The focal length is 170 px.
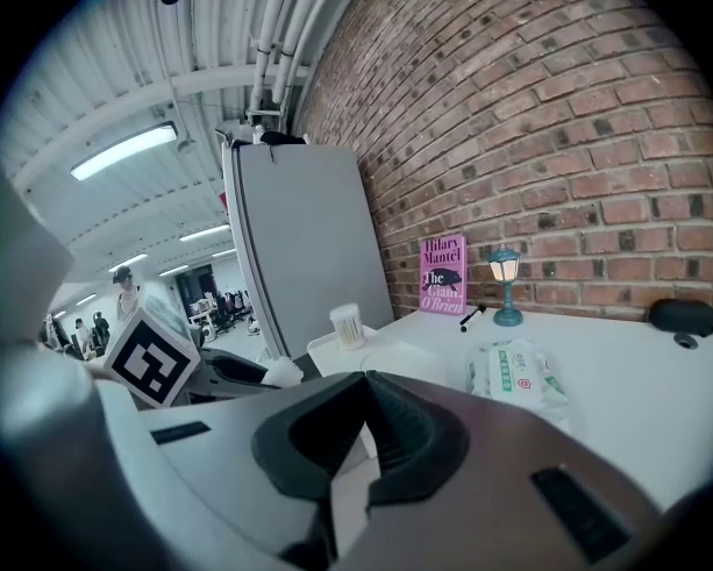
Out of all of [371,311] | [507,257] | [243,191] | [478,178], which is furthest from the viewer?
[371,311]

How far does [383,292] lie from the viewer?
77.9 cm

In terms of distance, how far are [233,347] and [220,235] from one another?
8.372ft

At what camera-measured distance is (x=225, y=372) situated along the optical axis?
185 millimetres

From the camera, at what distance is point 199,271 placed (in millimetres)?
3439

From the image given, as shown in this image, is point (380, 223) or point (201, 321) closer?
point (380, 223)

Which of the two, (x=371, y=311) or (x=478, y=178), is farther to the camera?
(x=371, y=311)

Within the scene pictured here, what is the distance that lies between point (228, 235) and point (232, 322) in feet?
7.182

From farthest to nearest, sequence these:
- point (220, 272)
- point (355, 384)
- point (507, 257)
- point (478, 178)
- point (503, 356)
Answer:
point (220, 272) → point (478, 178) → point (507, 257) → point (503, 356) → point (355, 384)

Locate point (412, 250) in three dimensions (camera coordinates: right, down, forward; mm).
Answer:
(225, -142, 682)

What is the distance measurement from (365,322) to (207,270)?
463.2cm

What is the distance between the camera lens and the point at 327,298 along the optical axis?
0.655 metres

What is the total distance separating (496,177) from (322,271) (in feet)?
2.022

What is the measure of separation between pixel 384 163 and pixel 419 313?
63.1 cm

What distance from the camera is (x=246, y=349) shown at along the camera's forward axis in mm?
2732

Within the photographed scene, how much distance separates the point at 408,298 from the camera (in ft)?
2.570

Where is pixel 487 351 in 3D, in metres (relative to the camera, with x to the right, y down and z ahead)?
(0.196, 0.099, 0.215)

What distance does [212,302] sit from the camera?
3659mm

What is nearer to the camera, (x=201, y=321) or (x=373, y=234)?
(x=373, y=234)

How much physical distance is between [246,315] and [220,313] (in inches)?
26.63

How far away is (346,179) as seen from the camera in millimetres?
682

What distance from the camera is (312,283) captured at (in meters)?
0.627

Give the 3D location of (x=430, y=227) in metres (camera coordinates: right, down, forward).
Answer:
(0.260, -0.205, 0.571)
